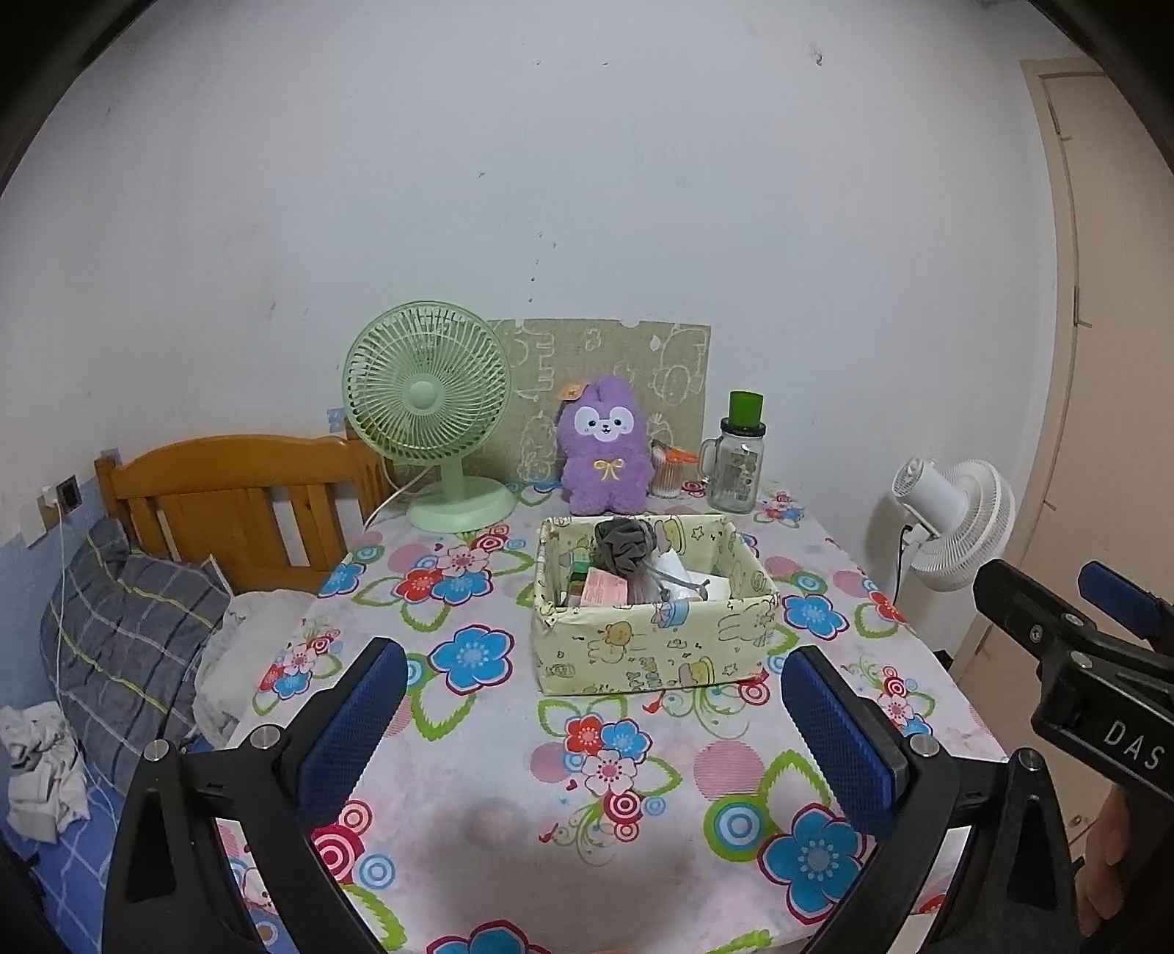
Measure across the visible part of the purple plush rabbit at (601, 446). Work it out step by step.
True span: about 13.0 cm
Edge pixels: (563, 450), (648, 442)
Span in the image = sqrt((648 - 563)^2 + (450 - 442)^2) = 85 px
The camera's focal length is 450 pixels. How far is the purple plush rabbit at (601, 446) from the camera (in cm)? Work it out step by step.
Distance = focal length * true span / span in the image = 450 * 13.0 / 85 = 68.8 cm
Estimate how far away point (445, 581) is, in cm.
51.9
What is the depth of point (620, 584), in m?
0.410
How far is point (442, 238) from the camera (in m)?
0.605
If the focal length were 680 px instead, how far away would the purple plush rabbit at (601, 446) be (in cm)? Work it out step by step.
Distance = focal length * true span / span in the image = 680 * 13.0 / 85 = 104.0 cm
